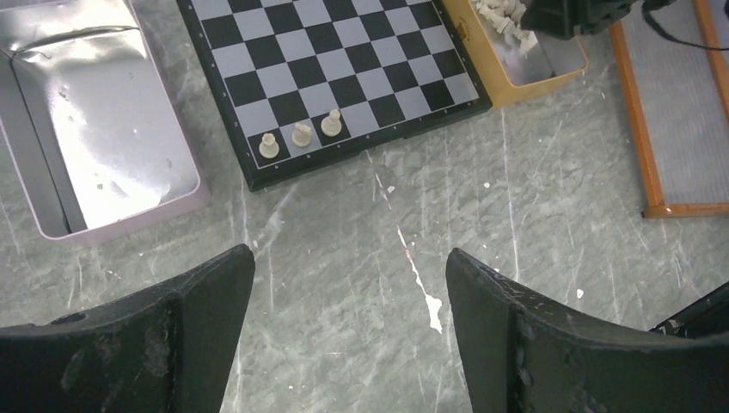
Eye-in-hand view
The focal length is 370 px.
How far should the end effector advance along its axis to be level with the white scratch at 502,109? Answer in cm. Approximately 29.1cm.
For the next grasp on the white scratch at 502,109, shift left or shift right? Right.
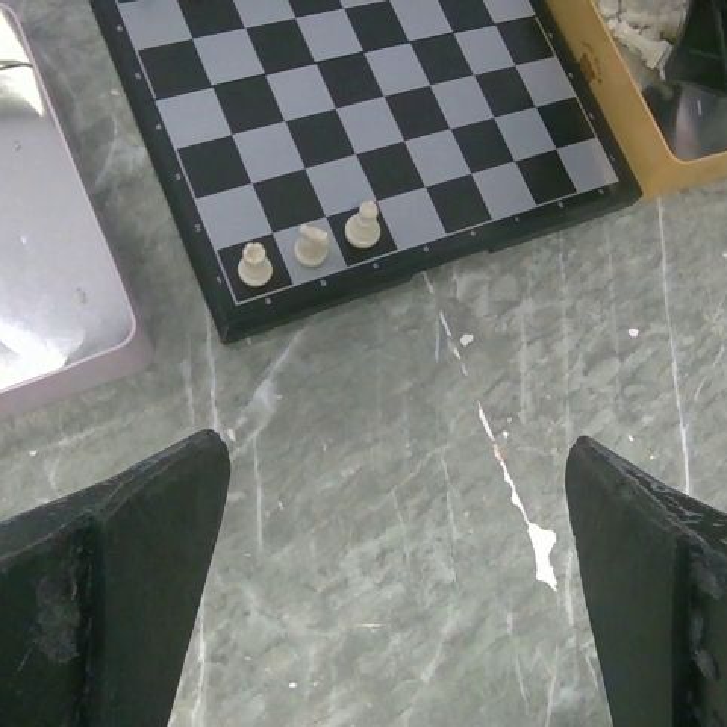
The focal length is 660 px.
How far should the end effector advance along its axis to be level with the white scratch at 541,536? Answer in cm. Approximately 8.1cm.
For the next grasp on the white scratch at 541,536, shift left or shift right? Right.
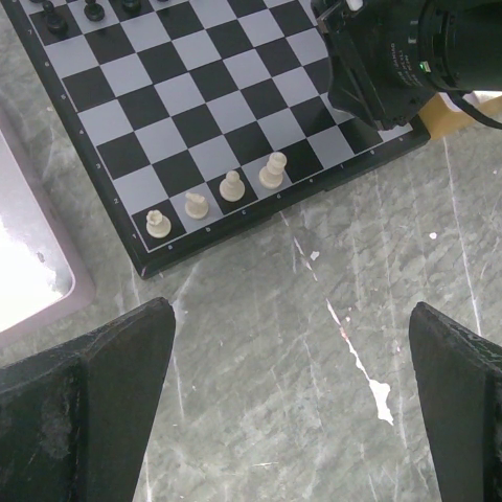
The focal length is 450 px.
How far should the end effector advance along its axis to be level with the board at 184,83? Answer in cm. Approximately 27.0cm.
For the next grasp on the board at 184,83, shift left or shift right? Left.
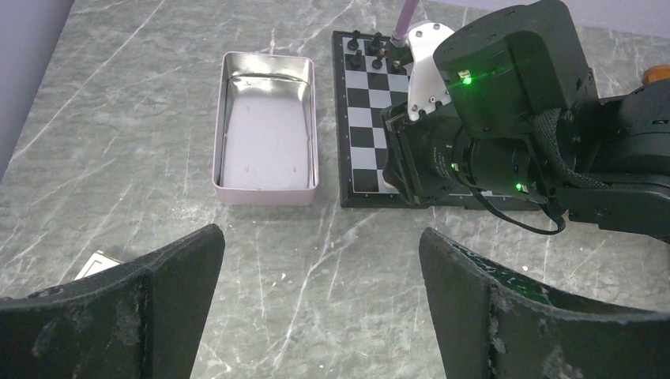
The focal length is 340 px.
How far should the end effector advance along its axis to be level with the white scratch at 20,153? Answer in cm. Approximately 19.3cm.
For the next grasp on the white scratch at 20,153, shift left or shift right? Left.
